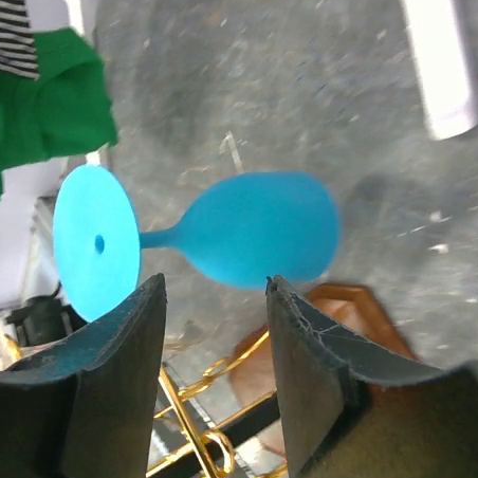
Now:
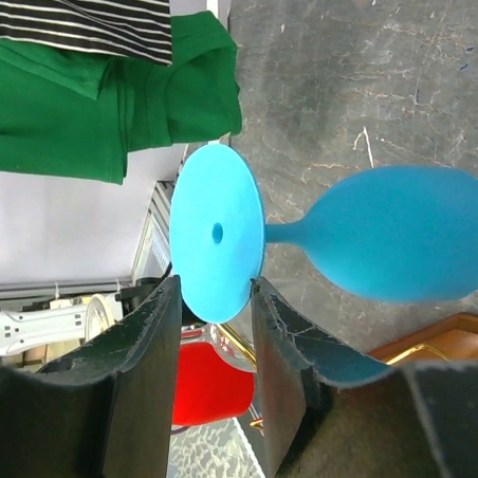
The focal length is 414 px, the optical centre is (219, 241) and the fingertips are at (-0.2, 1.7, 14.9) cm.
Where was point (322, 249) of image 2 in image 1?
[198, 248]
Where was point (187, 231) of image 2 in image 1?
[71, 245]
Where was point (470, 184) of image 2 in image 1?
[309, 184]
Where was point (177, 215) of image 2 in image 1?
[59, 231]
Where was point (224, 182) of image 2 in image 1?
[101, 195]
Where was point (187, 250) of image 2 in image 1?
[73, 263]
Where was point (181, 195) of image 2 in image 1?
[62, 212]
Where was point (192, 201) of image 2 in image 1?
[73, 216]
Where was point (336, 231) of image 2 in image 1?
[209, 231]
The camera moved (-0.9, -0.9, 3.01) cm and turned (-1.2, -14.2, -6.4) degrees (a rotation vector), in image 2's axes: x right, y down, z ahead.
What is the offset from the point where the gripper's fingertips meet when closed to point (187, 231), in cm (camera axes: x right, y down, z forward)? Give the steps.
In image 1: (71, 245)
Lens distortion: small
Corrected for the turn = (71, 245) rotated by (1.2, 14.2, 6.4) degrees = (180, 226)
Disparity in x = 180 - 187 = -7 px, too small to triangulate
Depth by eye ≈ 19.1 cm
Right of the camera = (x - centre x) * depth / focal length = (187 - 219) * 19.1 / 414 = -1.5 cm
Down from the camera = (y - centre y) * depth / focal length = (231 - 241) * 19.1 / 414 = -0.5 cm
From the fingertips = (right, down, depth) - fingertips = (-1.5, -0.5, 19.1) - (-0.2, 1.7, 14.9) = (-1.3, -2.2, 4.2) cm
Between the fingers? no
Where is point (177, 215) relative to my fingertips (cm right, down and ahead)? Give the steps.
In image 1: (59, 231)
Lens distortion: small
Corrected for the turn = (59, 231) rotated by (1.2, 14.2, 6.4) degrees = (171, 212)
Disparity in x = 171 - 177 = -6 px, too small to triangulate
Depth by eye ≈ 19.8 cm
Right of the camera = (x - centre x) * depth / focal length = (177 - 219) * 19.8 / 414 = -2.0 cm
Down from the camera = (y - centre y) * depth / focal length = (215 - 241) * 19.8 / 414 = -1.2 cm
From the fingertips = (right, down, depth) - fingertips = (-2.0, -1.2, 19.8) - (-0.2, 1.7, 14.9) = (-1.8, -2.9, 4.9) cm
Between the fingers? no
